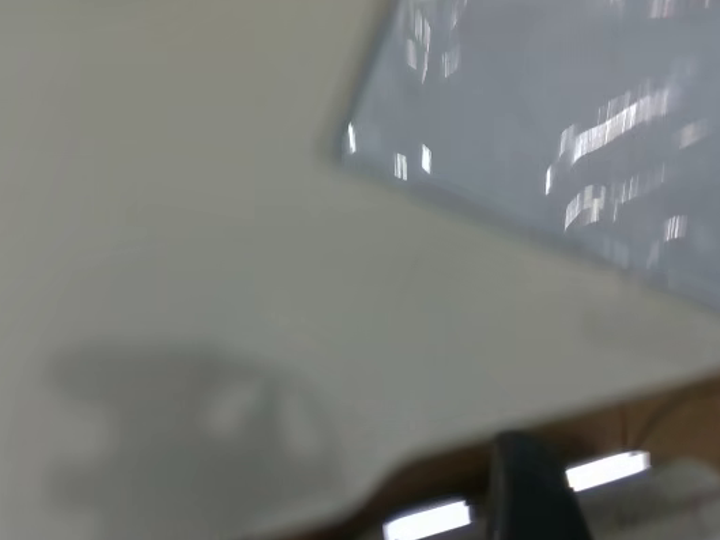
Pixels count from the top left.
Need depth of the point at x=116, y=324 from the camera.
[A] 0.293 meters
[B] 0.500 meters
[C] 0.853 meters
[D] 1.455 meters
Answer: [B] 0.500 meters
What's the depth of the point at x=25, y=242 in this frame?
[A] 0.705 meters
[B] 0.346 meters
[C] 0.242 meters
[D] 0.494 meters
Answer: [D] 0.494 meters
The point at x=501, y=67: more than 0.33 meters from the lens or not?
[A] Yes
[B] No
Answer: [A] Yes
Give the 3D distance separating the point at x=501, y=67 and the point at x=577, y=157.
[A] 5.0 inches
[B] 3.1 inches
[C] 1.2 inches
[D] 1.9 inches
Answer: [B] 3.1 inches
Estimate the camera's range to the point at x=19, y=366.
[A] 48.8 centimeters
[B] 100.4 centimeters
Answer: [A] 48.8 centimeters
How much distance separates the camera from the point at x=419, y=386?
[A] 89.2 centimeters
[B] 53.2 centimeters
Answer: [B] 53.2 centimeters
